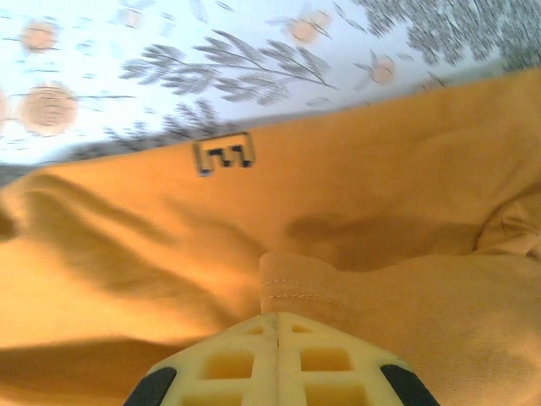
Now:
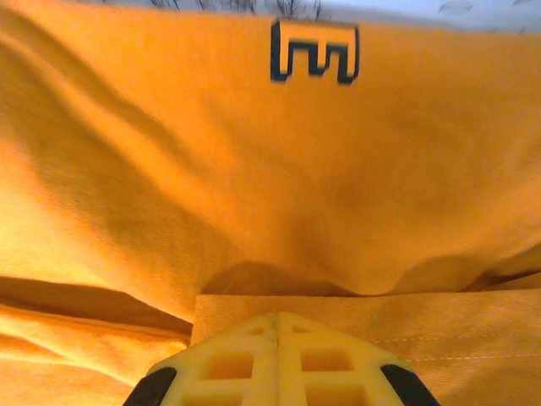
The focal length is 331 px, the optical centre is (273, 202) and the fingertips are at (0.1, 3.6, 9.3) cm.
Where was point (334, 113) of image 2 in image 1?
[246, 186]
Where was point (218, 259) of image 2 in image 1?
[192, 299]
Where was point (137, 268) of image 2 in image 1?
[135, 315]
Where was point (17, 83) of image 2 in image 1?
[49, 213]
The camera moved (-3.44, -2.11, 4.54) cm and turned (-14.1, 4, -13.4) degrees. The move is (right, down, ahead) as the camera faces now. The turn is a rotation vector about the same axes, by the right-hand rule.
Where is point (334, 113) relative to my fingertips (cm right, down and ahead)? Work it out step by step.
In image 1: (246, 186)
Lens distortion: small
Corrected for the turn = (246, 186) rotated by (14.1, -4, 13.4) degrees = (235, 93)
Parallax in x = 235 − 334 = -99 px
Pixels from centre = 235 − 273 = -38 px
Depth = (focal length × move right − pixels from centre × move ahead) ÷ parallax = (331 × (-3.44) − (-38) × 4.54) ÷ (-99) = (-1138.64 − (-172.52)) ÷ (-99) = -966.12 ÷ (-99) = 9.8 cm
Right of the camera = (x − centre x) × depth ÷ focal length = (334 − 273) × 9.8 ÷ 331 = 1.8 cm
Down from the camera = (y − centre y) × depth ÷ focal length = (113 − 202) × 9.8 ÷ 331 = -2.6 cm
Offset = (right, down, depth) − fingertips = (1.8, -2.6, 9.8) − (0.1, 3.6, 9.3) = (1.7, -6.2, 0.5) cm
If I closed now, would that point be between the fingertips? no
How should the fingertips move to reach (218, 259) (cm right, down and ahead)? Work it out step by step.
In image 1: (192, 299)
Lens distortion: small
Corrected for the turn = (192, 299) rotated by (14.1, -4, 13.4) degrees = (159, 193)
Parallax in y = 193 − 259 = -66 px
Pixels from centre = 193 − 202 = -9 px
Depth = (focal length × move down − pixels from centre × move ahead) ÷ parallax = (331 × (-2.11) − (-9) × 4.54) ÷ (-66) = (-698.41 − (-40.86)) ÷ (-66) = -657.55 ÷ (-66) = 10.0 cm
Right of the camera = (x − centre x) × depth ÷ focal length = (218 − 273) × 10.0 ÷ 331 = -1.7 cm
Down from the camera = (y − centre y) × depth ÷ focal length = (259 − 202) × 10.0 ÷ 331 = 1.7 cm
Offset = (right, down, depth) − fingertips = (-1.7, 1.7, 10.0) − (0.1, 3.6, 9.3) = (-1.8, -1.9, 0.7) cm
If I closed now, would that point be between the fingertips? maybe
